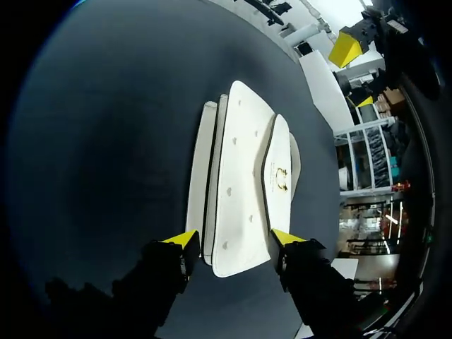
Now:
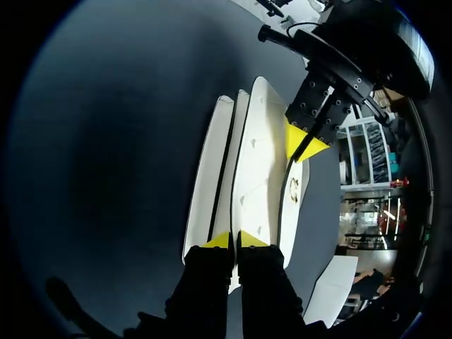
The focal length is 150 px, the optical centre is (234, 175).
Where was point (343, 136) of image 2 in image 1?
[344, 142]
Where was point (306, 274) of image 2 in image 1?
hidden
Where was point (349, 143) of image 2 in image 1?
[351, 149]
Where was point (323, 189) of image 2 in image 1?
[321, 191]
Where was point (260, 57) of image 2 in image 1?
[259, 67]
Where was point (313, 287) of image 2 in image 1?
hidden
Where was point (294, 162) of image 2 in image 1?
moved
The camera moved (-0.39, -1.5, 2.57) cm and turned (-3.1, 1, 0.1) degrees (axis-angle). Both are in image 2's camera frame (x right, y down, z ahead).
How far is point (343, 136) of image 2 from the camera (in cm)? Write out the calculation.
Same point in image 1: (344, 142)
Lens distortion: too large to triangulate
Depth ≈ 232.8 cm
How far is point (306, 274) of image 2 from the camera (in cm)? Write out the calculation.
Same point in image 1: hidden, so can't triangulate
Depth ≈ 32.1 cm
